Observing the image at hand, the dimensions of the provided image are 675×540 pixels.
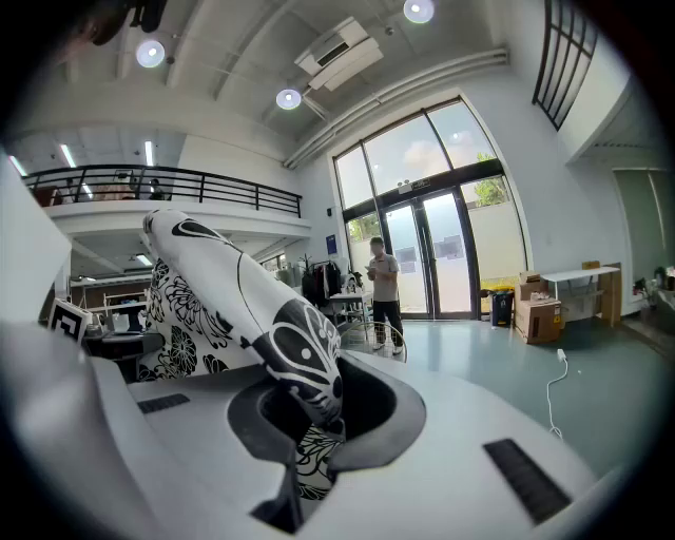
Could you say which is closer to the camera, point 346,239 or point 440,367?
point 440,367

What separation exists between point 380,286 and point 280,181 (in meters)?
3.76

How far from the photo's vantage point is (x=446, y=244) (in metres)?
2.48

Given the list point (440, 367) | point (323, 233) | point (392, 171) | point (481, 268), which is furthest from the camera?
point (323, 233)

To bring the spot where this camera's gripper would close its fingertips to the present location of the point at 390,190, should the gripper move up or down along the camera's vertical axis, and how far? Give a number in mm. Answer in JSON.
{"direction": "up", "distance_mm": 1722}

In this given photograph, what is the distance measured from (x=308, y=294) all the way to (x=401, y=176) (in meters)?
3.14

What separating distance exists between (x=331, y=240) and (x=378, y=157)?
2228 mm

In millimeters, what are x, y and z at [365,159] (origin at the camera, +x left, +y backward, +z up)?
(-722, -3273, 2638)

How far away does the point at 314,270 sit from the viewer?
142.99 inches

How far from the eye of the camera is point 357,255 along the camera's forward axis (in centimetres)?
365.6

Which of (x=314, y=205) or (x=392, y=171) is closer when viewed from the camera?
(x=392, y=171)

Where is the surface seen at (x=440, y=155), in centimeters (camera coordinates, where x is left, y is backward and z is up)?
(-199.7, -228.9, 219.5)

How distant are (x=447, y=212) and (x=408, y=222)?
0.75m

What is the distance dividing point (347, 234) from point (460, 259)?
2453mm

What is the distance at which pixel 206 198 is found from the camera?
243.2 centimetres

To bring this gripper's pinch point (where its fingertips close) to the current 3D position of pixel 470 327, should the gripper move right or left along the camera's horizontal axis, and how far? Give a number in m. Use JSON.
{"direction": "right", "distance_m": 2.182}

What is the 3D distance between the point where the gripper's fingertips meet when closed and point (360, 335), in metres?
2.79

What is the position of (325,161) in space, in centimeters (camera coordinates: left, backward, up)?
(24.6, -364.4, 284.0)

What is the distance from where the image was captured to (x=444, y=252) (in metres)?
2.52

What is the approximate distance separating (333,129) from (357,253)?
308.1 centimetres

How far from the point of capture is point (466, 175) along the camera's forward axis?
204.5 centimetres

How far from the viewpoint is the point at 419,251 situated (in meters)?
2.80

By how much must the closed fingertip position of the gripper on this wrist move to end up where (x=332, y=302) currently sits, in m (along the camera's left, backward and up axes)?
(0.031, -2.709, -0.502)

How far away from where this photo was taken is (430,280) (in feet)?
8.81

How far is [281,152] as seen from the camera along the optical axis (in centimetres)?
380.1

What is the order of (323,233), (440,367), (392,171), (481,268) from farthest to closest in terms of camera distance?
(323,233)
(392,171)
(481,268)
(440,367)

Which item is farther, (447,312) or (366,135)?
(366,135)
